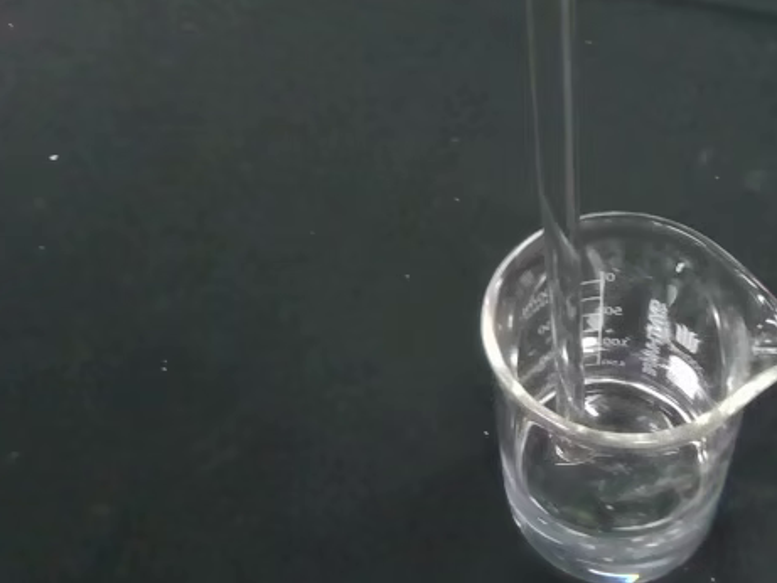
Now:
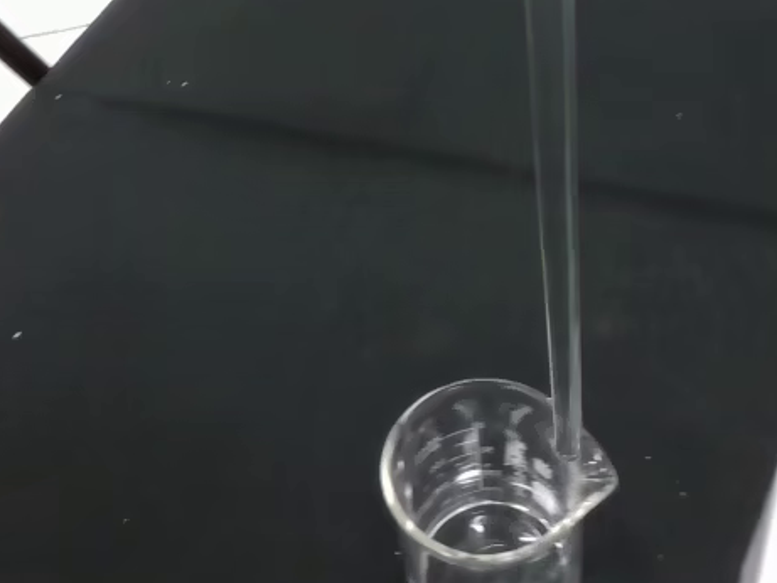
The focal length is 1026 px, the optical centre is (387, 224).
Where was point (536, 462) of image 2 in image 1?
[681, 330]
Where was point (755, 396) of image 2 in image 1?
out of view
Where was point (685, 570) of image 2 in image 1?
out of view
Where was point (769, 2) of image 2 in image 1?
out of view
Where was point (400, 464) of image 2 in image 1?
[506, 312]
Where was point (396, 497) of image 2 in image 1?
[499, 352]
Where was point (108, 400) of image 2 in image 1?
[152, 236]
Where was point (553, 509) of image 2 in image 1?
[695, 393]
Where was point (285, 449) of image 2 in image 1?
[356, 303]
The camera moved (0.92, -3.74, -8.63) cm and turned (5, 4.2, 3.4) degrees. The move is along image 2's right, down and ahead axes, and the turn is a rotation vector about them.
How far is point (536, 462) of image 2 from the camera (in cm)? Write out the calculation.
In image 1: (681, 330)
Lens distortion: small
With the camera's turn undone = (681, 330) rotated by (-5, -4.2, -3.4) degrees = (613, 403)
Shift in x = 613 - 536 = 77 px
Pixels from centre = 613 - 387 = 226 px
Depth = (focal length × move right - pixels from centre × move ahead) / shift = (1026 × 0.92 - 226 × (-8.63)) / 77 = (943.92 - (-1950.38)) / 77 = 2894.3 / 77 = 37.6 cm
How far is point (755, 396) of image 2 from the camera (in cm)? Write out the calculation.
In image 1: out of view, so can't triangulate
Estimated depth ≈ 46.1 cm
